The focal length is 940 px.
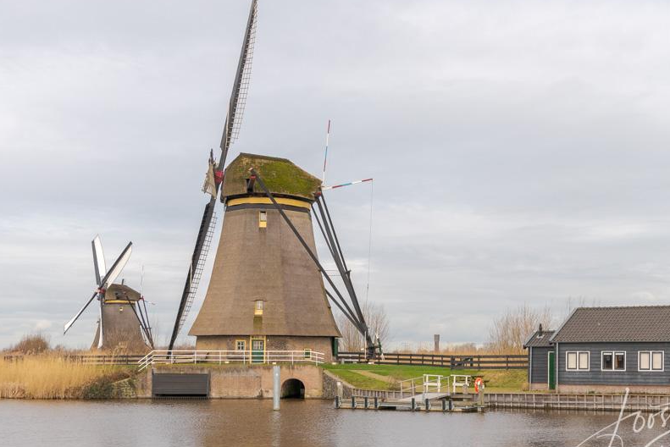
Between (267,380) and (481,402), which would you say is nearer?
(481,402)

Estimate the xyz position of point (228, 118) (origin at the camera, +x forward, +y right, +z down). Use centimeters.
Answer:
(5710, -643, -630)

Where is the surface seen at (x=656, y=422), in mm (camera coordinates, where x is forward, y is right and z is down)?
(34923, 12043, 7452)

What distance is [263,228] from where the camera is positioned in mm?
52292

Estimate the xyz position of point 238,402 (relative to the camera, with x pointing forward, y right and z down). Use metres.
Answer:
(47.06, -4.83, 8.97)

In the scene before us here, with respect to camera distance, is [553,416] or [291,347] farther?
[291,347]

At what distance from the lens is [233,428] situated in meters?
33.1

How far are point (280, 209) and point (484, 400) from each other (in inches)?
677

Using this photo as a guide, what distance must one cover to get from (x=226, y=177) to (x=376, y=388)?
15.3 metres

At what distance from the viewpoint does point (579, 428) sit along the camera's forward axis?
105 ft

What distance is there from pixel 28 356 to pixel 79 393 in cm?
772

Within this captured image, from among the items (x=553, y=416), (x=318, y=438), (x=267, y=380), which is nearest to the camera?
(x=318, y=438)

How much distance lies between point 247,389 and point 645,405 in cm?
2064

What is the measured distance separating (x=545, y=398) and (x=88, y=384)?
79.7 feet

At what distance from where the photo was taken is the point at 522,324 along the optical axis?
76.4 m

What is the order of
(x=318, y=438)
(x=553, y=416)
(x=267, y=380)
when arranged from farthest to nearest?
(x=267, y=380), (x=553, y=416), (x=318, y=438)

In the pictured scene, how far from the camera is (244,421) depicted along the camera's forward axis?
36.2 meters

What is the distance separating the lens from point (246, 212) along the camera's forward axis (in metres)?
52.6

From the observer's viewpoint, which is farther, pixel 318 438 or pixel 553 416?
pixel 553 416

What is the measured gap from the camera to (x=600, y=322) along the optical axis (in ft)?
147

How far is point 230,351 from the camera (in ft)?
167

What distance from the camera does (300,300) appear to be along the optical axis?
52.2 m

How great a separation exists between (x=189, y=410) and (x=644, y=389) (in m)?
20.6
